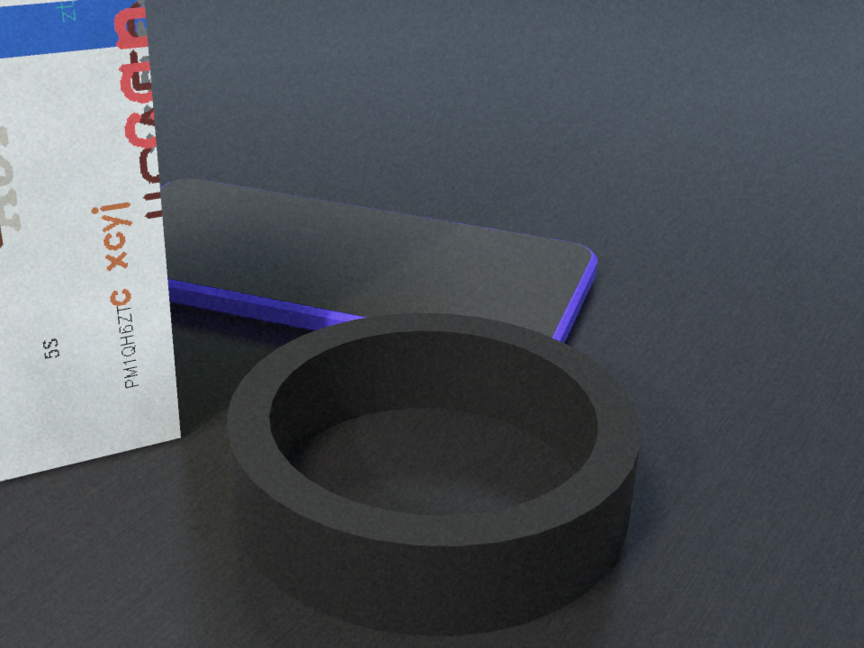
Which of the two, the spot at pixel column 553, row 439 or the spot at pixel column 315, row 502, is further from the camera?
The spot at pixel column 553, row 439.
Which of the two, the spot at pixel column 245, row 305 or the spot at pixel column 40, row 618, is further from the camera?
The spot at pixel column 245, row 305.
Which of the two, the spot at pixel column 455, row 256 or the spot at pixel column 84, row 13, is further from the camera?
The spot at pixel column 455, row 256.
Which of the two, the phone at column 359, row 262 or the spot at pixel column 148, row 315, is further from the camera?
The phone at column 359, row 262.
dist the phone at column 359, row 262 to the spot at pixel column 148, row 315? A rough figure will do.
Roughly 11 centimetres.
